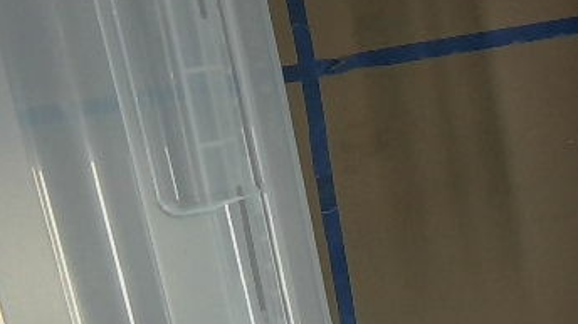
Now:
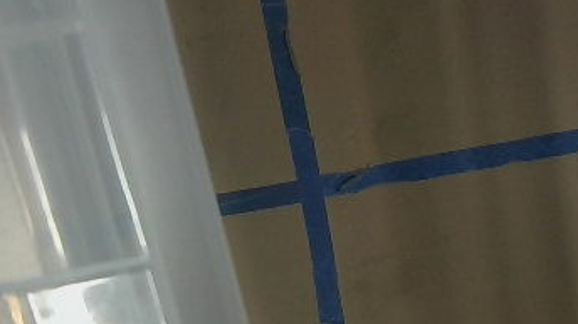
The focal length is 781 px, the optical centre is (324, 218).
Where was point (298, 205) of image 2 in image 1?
[298, 83]
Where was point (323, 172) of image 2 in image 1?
[317, 57]
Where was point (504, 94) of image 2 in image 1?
[447, 2]
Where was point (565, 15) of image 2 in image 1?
out of view
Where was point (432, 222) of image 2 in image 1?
[397, 98]
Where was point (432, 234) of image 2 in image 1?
[397, 107]
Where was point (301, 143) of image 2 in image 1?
[301, 36]
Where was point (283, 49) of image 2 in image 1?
out of view
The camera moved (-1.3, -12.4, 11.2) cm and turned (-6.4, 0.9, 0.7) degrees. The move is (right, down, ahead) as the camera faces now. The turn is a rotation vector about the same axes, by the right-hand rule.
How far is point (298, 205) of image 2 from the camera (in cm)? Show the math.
In image 1: (298, 83)
Lens distortion: small
Without the rotation = (298, 83) rotated by (6.4, -0.9, -0.7) degrees = (283, -9)
Disparity in y = -9 - 205 = -214 px
Pixels from centre = -9 - 218 = -227 px
Depth = (focal length * move down - pixels from centre * move ahead) / disparity = (781 * (-12.4) - (-227) * 11.2) / (-214) = (-9684.4 - (-2542.4)) / (-214) = -7142 / (-214) = 33.4 cm
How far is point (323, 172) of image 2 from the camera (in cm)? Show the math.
In image 1: (317, 57)
Lens distortion: small
Without the rotation = (317, 57) rotated by (6.4, -0.9, -0.7) degrees = (302, -36)
Disparity in y = -36 - 172 = -208 px
Pixels from centre = -36 - 218 = -254 px
Depth = (focal length * move down - pixels from centre * move ahead) / disparity = (781 * (-12.4) - (-254) * 11.2) / (-208) = (-9684.4 - (-2844.8)) / (-208) = -6839.6 / (-208) = 32.9 cm
